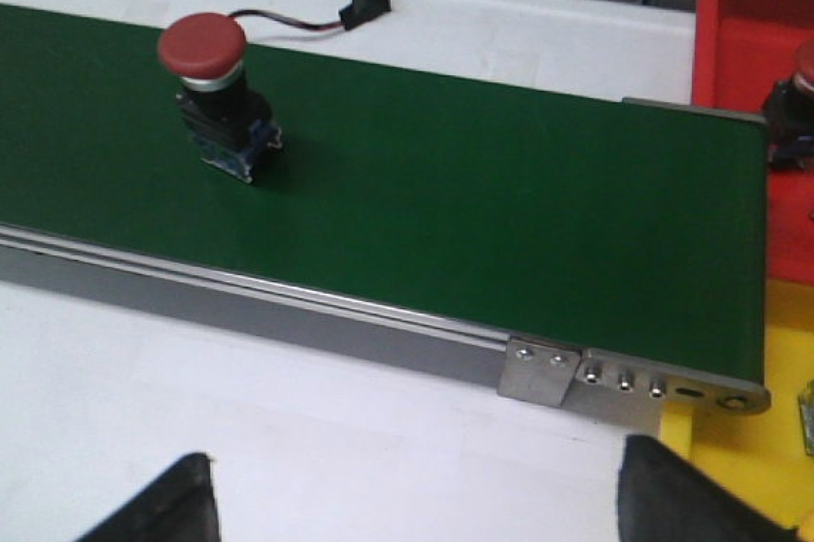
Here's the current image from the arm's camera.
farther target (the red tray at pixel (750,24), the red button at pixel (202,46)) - The red tray.
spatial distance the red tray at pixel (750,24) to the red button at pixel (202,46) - 15.5 in.
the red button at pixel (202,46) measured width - 1.4 in.
